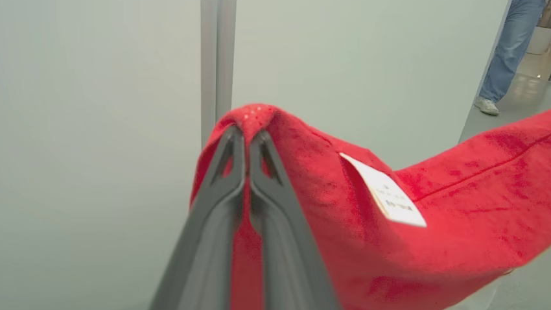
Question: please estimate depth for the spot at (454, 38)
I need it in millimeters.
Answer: Depth: 888 millimeters.

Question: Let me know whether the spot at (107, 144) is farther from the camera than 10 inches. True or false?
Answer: True.

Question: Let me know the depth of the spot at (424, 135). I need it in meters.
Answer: Its depth is about 1.07 meters.

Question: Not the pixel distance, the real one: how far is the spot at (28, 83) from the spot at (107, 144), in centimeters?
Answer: ~15 centimeters

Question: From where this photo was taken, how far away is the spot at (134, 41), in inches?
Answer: The spot at (134, 41) sits about 18 inches away.

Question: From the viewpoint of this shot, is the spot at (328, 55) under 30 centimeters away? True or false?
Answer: False.

